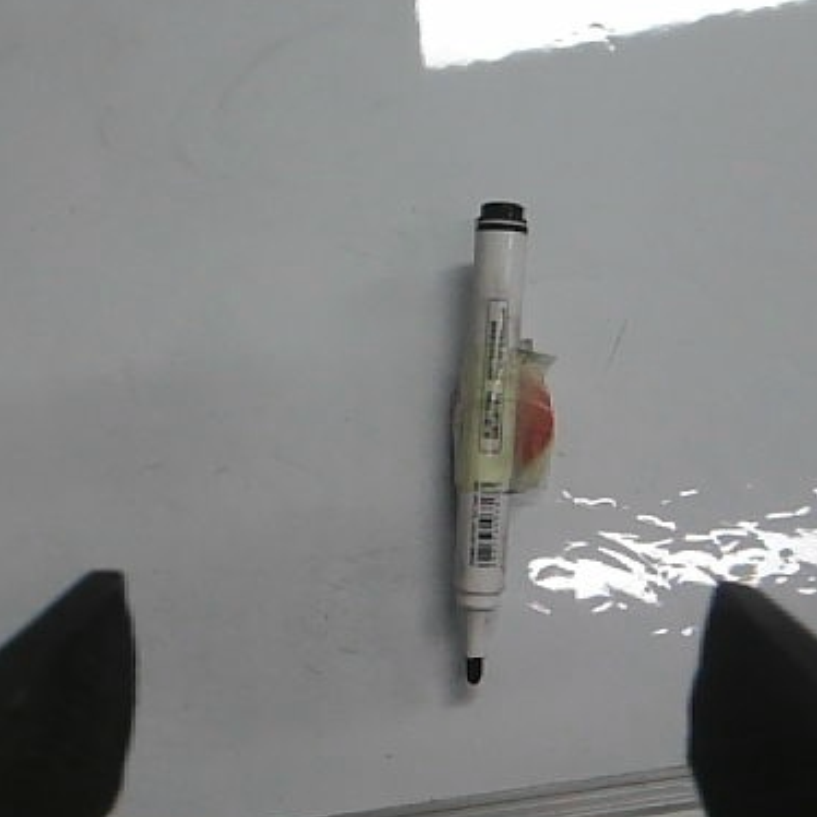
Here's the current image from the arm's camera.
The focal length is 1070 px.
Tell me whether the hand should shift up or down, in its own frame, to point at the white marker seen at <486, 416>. Down
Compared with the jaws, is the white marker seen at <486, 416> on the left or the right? Right
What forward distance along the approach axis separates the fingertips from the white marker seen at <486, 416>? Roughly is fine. 0.18 m
